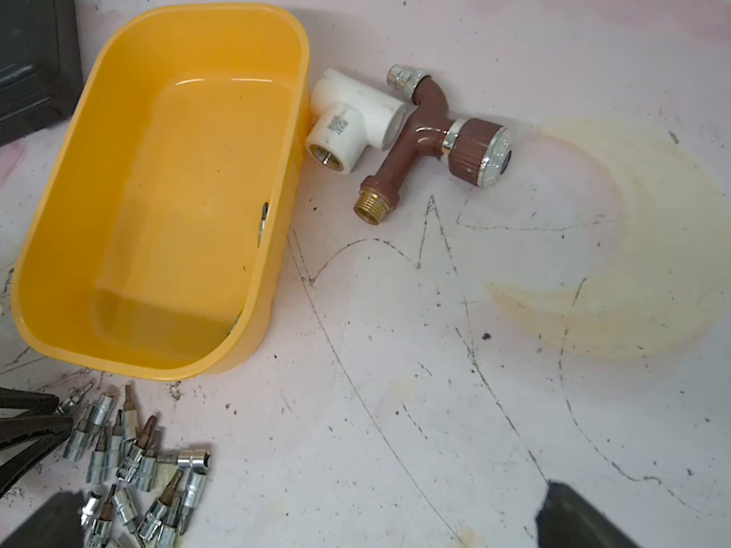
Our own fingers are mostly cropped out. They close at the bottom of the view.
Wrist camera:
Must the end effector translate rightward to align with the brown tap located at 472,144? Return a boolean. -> true
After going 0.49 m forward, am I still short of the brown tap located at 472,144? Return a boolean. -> false
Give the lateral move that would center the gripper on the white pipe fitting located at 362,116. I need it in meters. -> The arm's lateral step to align the jaws with the white pipe fitting located at 362,116 is 0.036 m to the right.
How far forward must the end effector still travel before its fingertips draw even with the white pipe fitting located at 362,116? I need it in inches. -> The white pipe fitting located at 362,116 lies ahead of the gripper tips, along the gripper axis, by 10.4 in.
